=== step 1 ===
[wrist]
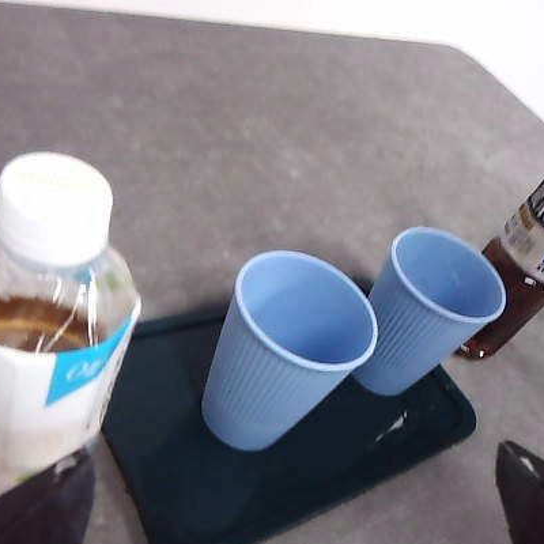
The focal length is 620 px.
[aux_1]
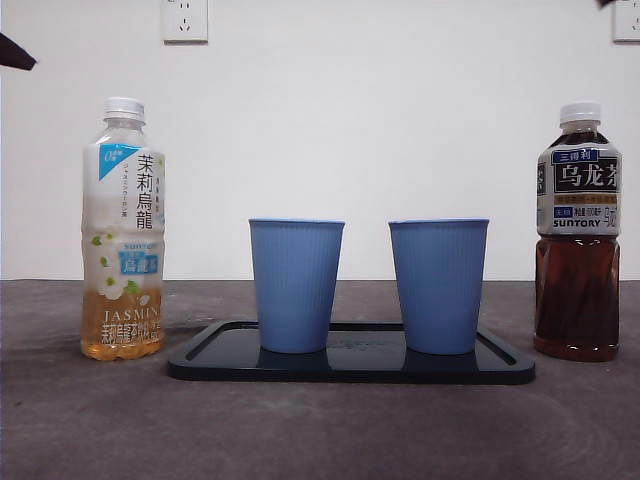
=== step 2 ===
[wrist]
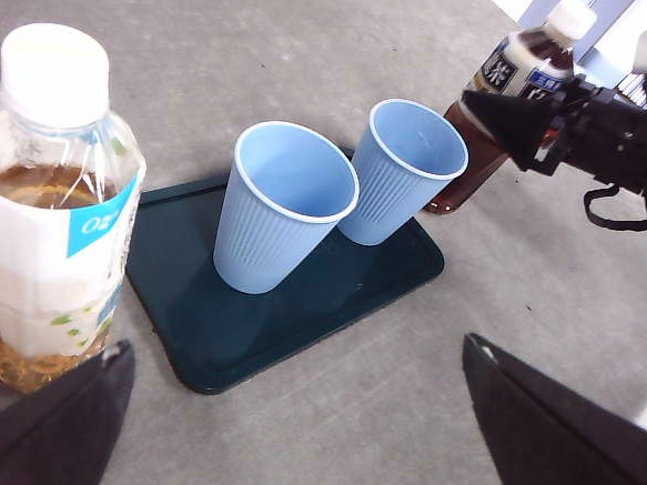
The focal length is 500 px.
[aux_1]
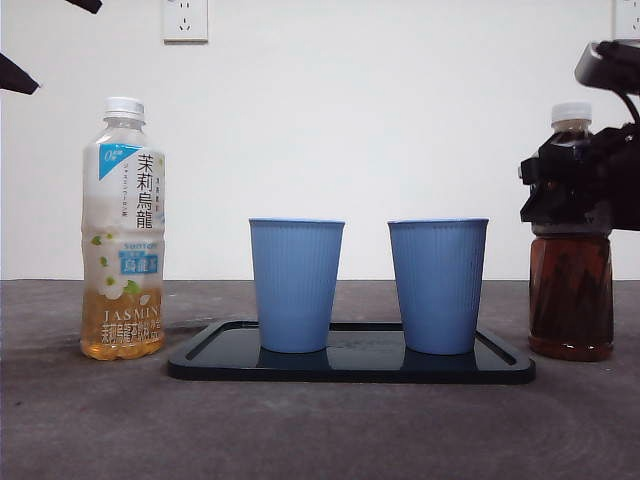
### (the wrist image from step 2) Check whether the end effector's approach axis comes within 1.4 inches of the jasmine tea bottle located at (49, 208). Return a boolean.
False

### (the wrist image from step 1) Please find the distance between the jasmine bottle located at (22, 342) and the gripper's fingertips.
4.1 inches.

